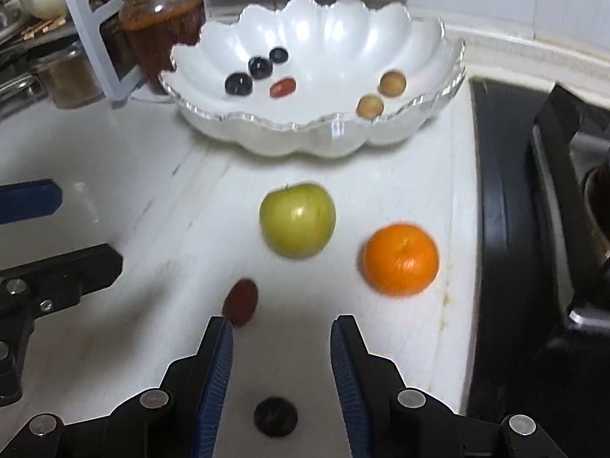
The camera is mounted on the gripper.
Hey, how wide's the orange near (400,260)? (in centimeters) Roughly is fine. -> About 4 centimeters.
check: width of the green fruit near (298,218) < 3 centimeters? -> Nope.
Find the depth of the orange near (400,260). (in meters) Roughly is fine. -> About 0.20 meters.
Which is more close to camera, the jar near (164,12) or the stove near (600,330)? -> The stove.
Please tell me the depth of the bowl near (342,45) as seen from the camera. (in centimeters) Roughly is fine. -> About 42 centimeters.
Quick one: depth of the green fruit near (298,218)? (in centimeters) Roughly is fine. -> About 22 centimeters.
